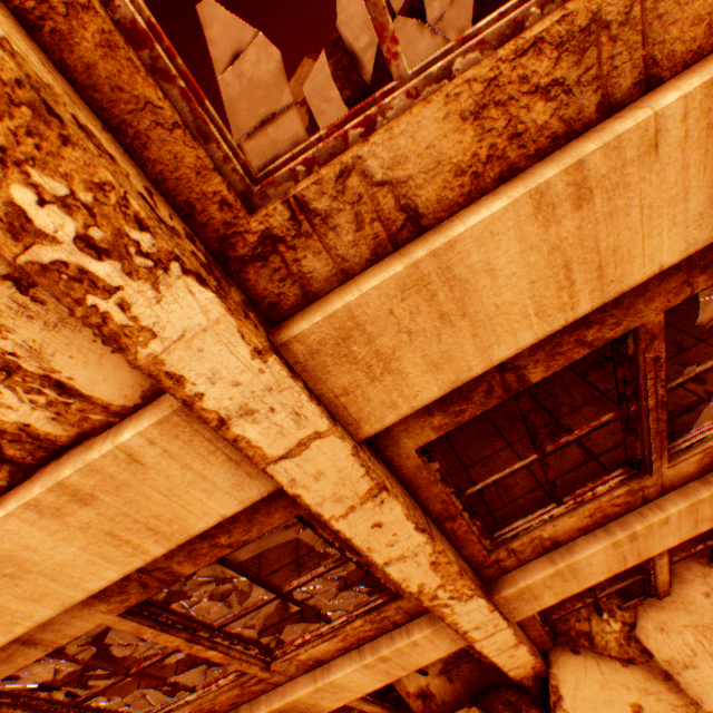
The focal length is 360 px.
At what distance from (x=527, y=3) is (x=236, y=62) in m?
13.0

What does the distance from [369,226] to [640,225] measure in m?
1.08

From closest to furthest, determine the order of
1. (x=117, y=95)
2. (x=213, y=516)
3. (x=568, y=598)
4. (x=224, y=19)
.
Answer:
(x=117, y=95) < (x=213, y=516) < (x=568, y=598) < (x=224, y=19)

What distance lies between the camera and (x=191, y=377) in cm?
127

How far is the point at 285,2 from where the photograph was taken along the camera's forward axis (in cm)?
811

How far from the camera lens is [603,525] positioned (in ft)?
9.70

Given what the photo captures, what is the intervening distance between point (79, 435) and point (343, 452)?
1142mm

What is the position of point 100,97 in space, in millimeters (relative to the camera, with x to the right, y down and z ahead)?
(-713, -722, 994)

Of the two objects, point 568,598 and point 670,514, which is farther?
point 568,598

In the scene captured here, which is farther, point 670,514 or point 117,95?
point 670,514

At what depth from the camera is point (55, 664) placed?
4.94 metres

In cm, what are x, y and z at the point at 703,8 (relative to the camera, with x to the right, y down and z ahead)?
(115, -115, 118)

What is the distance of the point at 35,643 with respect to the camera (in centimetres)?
221

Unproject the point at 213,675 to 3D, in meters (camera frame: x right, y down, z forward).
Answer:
(-1.29, 2.87, 3.21)

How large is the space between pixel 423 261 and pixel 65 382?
57.9 inches

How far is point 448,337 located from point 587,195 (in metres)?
0.71

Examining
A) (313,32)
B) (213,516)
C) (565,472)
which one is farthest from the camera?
(313,32)

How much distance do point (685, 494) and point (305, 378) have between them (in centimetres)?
330

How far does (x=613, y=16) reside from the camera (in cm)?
114

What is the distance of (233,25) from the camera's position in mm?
7457

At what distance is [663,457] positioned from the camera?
260cm

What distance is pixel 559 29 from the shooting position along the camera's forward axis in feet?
3.71

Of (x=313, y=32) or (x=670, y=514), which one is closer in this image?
(x=670, y=514)
